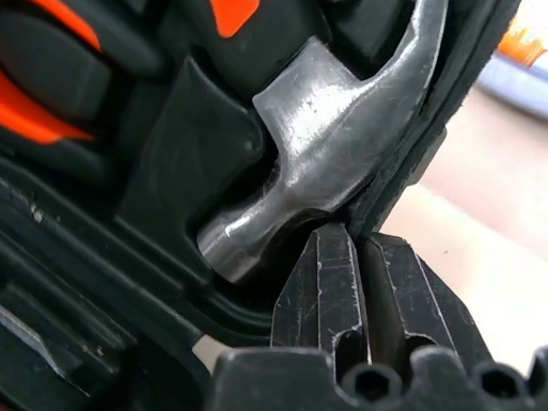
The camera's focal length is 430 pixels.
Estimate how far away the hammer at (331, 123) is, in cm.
10.9
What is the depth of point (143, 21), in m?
0.122
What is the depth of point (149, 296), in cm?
13.6
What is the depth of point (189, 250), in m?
0.131
